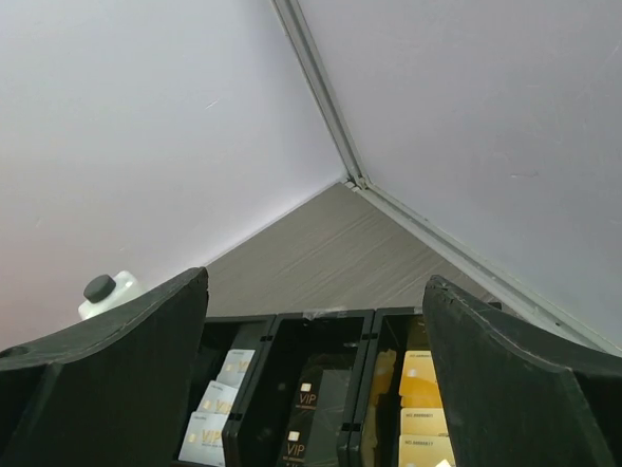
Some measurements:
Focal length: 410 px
Q1. Assess if the spot at pixel (619, 45) is at a larger distance from the camera than the spot at pixel (460, 25). Return a boolean.
A1. false

Q2. Give me the range from the camera to the spot at pixel (178, 211).
A2. 0.75 meters

Q3. distance from camera to the spot at pixel (130, 151)?
A3. 0.67 meters

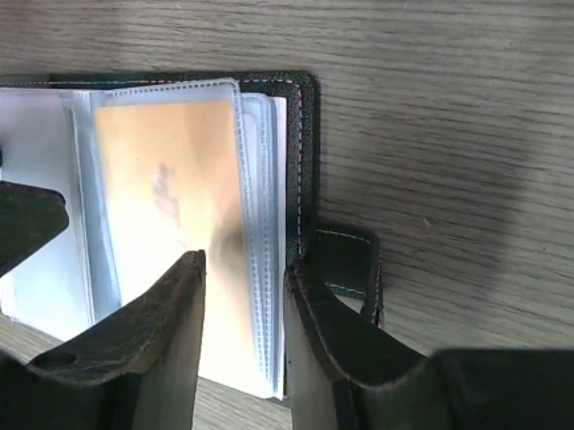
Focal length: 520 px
Q4. Assess if the spot at pixel (105, 384) is at a larger distance from the camera than the spot at pixel (385, 321). Return a boolean.
A4. false

Q5. Give me the range from the camera to the spot at pixel (118, 190).
A5. 0.17 meters

Q6. distance from camera to the spot at pixel (178, 130)?
A6. 0.15 meters

